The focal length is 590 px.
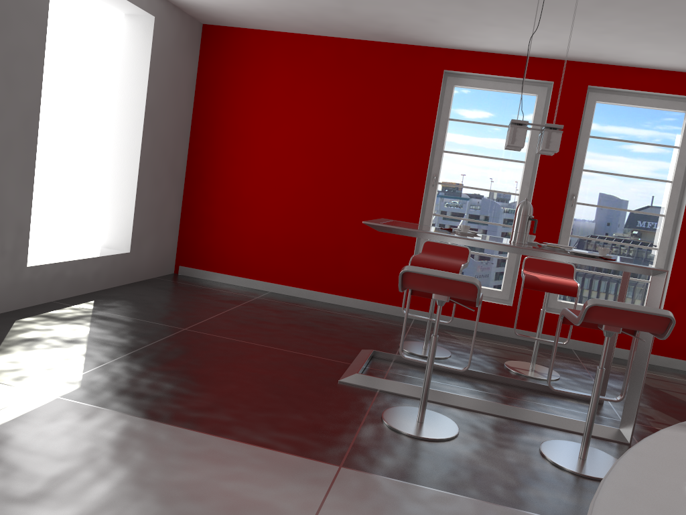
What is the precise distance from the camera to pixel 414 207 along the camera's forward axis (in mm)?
5778

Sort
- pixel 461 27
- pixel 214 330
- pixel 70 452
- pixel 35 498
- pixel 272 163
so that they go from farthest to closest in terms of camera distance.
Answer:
pixel 272 163
pixel 461 27
pixel 214 330
pixel 70 452
pixel 35 498

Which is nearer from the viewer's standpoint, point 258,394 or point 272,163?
point 258,394

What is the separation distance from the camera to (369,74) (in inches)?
227

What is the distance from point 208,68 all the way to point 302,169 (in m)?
1.44

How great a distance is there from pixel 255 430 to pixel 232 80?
4.24 metres

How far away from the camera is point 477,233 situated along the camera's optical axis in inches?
156

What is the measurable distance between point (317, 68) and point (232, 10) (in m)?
0.97

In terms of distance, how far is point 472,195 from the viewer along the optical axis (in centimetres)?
577

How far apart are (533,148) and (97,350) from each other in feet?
13.7

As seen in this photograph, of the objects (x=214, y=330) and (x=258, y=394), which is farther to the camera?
(x=214, y=330)

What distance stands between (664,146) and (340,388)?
3884 millimetres

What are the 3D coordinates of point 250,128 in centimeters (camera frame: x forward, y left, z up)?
(606, 95, 131)

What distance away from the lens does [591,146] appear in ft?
18.1

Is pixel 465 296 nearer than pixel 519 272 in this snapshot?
Yes

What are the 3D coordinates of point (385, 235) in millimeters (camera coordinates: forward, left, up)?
(5860, -420, 221)

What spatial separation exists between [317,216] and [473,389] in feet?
8.79

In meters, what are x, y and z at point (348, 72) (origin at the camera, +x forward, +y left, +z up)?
(5.79, -0.06, 1.81)

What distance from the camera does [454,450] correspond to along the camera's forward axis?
9.55 feet

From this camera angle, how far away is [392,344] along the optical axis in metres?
4.77

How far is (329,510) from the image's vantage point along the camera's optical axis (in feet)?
7.24

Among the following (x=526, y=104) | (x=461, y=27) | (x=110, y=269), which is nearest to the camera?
(x=461, y=27)

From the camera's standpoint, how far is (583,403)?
3970 mm
